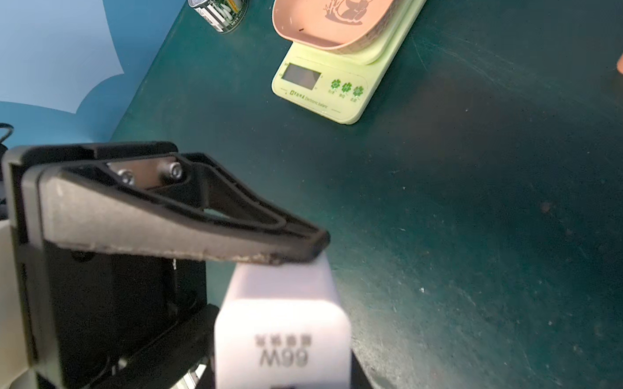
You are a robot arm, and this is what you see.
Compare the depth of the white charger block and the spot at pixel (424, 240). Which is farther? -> spot at pixel (424, 240)
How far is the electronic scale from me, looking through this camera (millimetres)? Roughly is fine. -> 338
